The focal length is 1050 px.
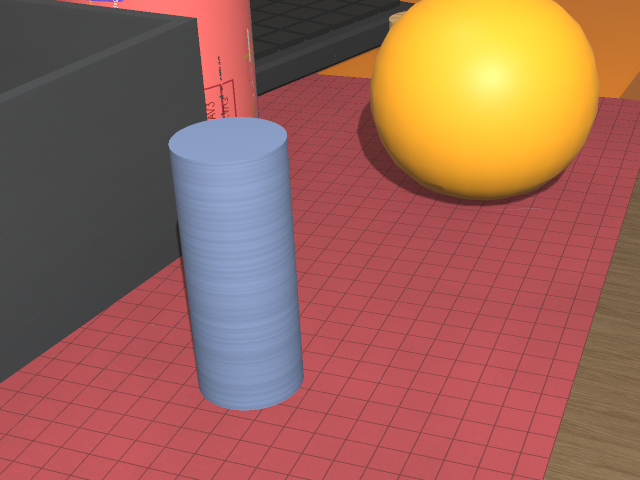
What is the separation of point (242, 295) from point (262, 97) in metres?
0.24

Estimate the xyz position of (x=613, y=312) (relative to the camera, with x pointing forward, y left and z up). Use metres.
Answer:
(1.540, -0.430, -0.106)

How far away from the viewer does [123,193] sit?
31.8 centimetres

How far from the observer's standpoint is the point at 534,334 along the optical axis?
298 millimetres

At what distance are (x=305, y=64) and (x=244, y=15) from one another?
10.3 cm

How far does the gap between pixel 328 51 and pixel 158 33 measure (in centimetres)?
20.3

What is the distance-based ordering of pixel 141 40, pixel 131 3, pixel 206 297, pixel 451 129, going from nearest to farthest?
pixel 206 297
pixel 141 40
pixel 451 129
pixel 131 3

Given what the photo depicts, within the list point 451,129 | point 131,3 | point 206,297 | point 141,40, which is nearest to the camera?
point 206,297

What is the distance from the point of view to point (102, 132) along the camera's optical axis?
304mm

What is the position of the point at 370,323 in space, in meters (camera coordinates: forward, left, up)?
(0.307, -0.015, -0.024)

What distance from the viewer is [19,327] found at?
29.1 cm

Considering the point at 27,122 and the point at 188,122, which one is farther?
the point at 188,122

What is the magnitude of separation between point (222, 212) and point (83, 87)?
74 millimetres

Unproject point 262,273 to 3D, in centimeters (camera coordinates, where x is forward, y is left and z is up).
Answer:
(25.6, 1.4, -0.8)

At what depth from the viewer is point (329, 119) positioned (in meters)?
0.46

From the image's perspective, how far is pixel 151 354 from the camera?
29.8cm

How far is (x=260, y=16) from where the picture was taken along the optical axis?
1.784 feet

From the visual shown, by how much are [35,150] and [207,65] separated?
11.9cm

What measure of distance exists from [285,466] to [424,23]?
6.37 inches

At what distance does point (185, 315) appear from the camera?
31.6 centimetres

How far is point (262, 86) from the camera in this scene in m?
0.48

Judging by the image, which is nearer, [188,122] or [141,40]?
[141,40]
